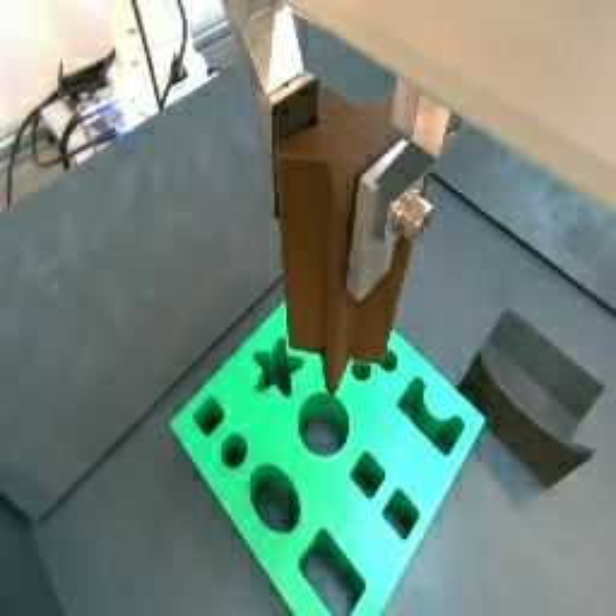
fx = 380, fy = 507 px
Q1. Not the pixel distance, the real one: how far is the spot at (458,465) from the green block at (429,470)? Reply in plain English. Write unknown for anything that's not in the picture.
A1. Measured in 3D, the distance from the spot at (458,465) to the green block at (429,470) is 1.1 in.

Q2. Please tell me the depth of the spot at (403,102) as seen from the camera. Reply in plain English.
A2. The camera depth at the spot at (403,102) is 4.0 in.

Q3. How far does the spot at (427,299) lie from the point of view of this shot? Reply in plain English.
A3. Seen from the camera, the spot at (427,299) lies at a depth of 20.2 in.

